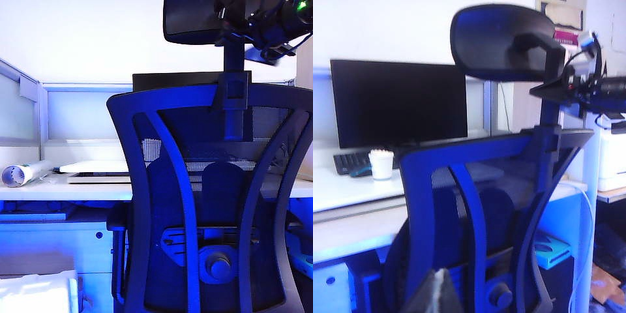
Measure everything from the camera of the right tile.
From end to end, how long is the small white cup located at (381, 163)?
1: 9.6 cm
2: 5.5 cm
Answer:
1
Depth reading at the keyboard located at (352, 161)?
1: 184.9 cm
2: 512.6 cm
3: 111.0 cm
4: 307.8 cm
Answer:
3
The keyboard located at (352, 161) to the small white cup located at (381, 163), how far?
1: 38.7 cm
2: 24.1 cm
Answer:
2
